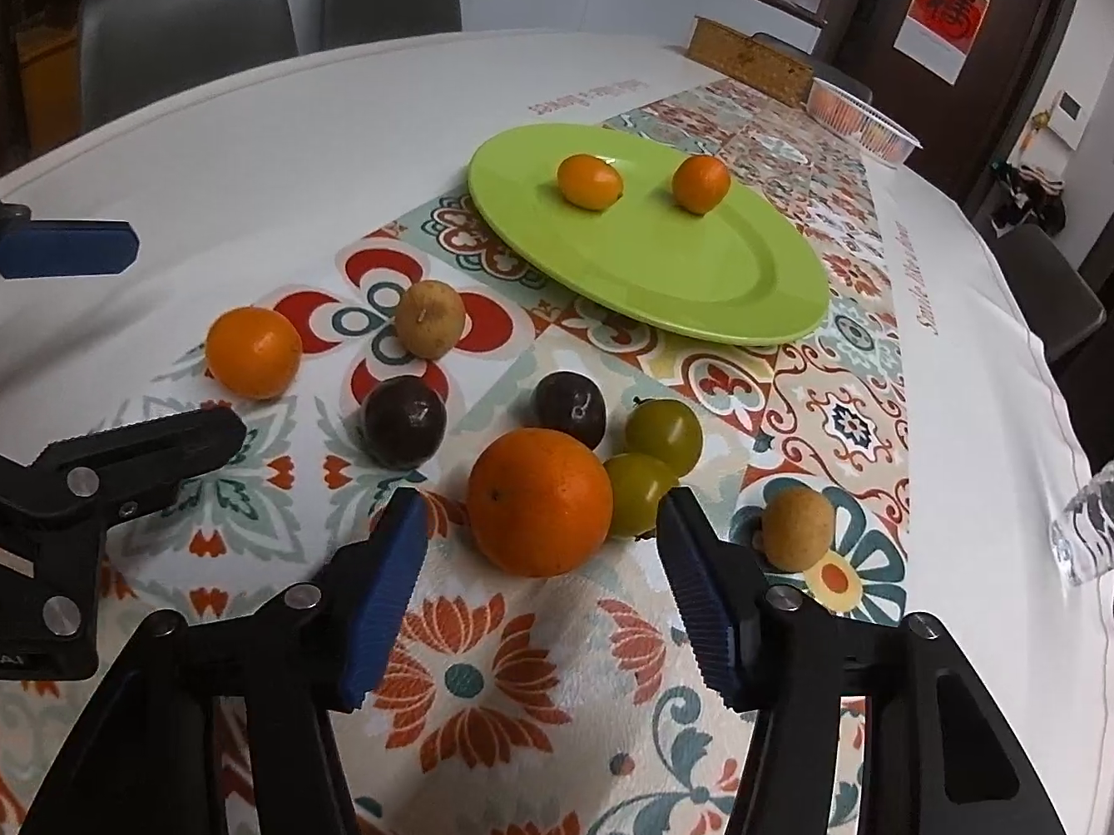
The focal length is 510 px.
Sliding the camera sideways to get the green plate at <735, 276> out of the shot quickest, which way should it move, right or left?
left
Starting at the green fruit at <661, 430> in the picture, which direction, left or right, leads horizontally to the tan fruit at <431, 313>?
left
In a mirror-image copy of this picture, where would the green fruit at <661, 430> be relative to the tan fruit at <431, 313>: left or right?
left
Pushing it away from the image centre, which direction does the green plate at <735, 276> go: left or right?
right
